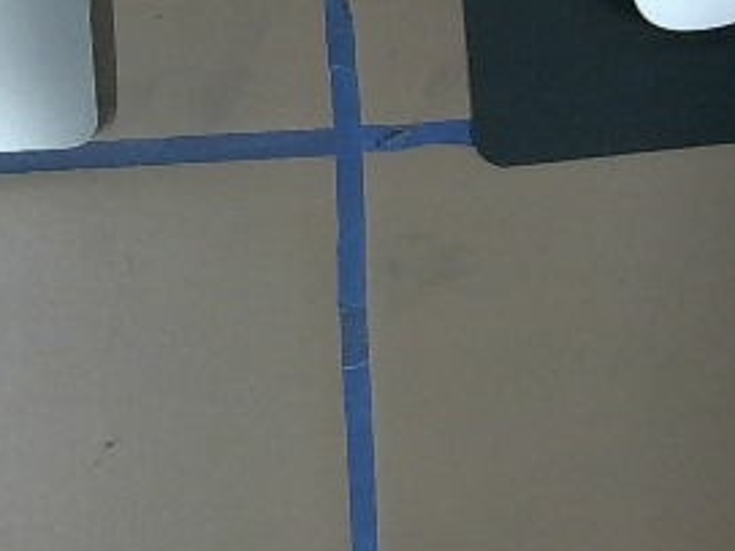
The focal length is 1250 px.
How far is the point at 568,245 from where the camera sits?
0.47 metres

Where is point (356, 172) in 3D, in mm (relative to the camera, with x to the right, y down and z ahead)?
(-4, -38, 457)

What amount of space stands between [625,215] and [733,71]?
6.5cm

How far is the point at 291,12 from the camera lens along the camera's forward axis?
0.44 meters

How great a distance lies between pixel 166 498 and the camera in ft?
1.59

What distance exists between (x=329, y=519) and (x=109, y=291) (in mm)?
121

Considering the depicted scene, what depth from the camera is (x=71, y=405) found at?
1.549ft

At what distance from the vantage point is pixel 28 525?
0.48 metres

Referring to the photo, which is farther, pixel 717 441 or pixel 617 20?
pixel 717 441

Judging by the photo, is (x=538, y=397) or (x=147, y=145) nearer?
(x=147, y=145)

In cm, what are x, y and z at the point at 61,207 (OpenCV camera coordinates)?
(-11.2, -2.5, 45.3)

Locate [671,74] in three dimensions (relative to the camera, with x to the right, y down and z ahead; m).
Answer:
(0.110, -0.073, 0.455)

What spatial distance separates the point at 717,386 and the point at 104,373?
0.23m

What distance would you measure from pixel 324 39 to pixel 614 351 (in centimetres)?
16.0

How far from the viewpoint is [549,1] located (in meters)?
0.45

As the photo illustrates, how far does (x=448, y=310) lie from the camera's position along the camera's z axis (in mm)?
472

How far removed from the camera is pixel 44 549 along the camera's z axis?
1.595 feet

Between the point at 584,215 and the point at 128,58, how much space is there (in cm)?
17.6

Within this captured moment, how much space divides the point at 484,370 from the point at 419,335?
0.093 ft

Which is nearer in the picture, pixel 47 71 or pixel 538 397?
pixel 47 71

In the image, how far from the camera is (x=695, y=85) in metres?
0.46
